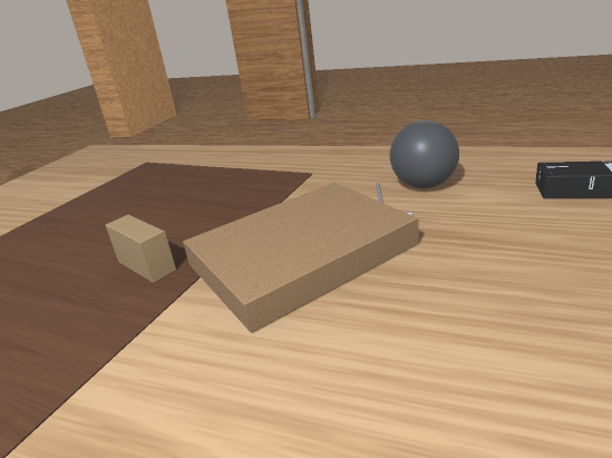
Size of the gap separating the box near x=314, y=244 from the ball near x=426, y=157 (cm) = 5.4 centimetres
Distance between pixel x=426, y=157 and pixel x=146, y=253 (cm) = 25.0 centimetres
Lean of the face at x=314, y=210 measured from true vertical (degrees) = 90 deg
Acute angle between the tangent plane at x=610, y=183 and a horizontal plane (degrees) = 90 deg
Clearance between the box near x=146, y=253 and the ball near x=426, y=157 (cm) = 21.8 centimetres
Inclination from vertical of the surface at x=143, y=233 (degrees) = 89 deg
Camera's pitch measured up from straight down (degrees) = 61 deg
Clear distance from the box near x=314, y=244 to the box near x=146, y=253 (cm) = 1.1 centimetres
